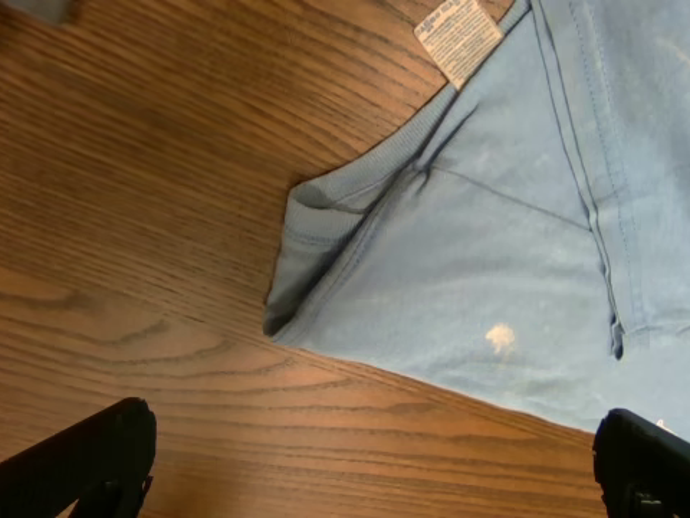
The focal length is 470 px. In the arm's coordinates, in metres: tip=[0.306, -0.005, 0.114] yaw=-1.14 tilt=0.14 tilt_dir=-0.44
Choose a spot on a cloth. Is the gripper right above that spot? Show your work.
Cloth: pixel (544, 259)
Where the gripper would land: (347, 240)
Gap right in the image ~ 0.093 m
Gap up in the image ~ -0.012 m
Image right, in the arm's axes = (cos(yaw), sin(yaw)) = (cos(-1.14), sin(-1.14)) = (0.418, -0.909)
Image up, in the arm's axes = (-sin(yaw), cos(yaw)) = (0.909, 0.418)
Move = gap right * image right + gap up * image up = 0.093 * (0.418, -0.909) + (-0.012) * (0.909, 0.418) = (0.028, -0.090) m
Target = tip + move = (0.306, -0.005) + (0.028, -0.090) = (0.334, -0.095) m
Distance to move = sqrt(0.028**2 + (-0.090)**2) = 0.094 m
Lined up (within 0.02 m)? 0.094 >= 0.02, so no
